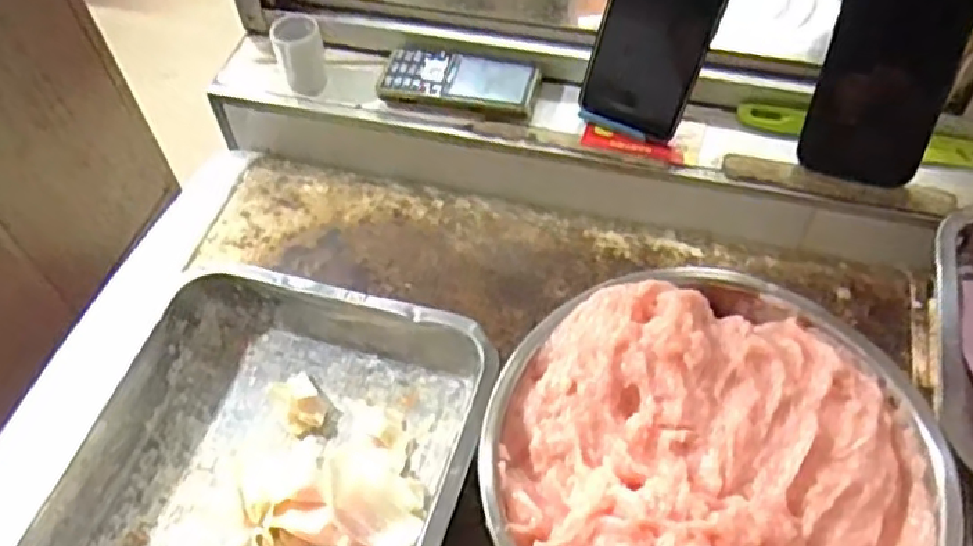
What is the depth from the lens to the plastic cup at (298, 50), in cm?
67.9
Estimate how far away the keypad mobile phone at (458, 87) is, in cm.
67.1
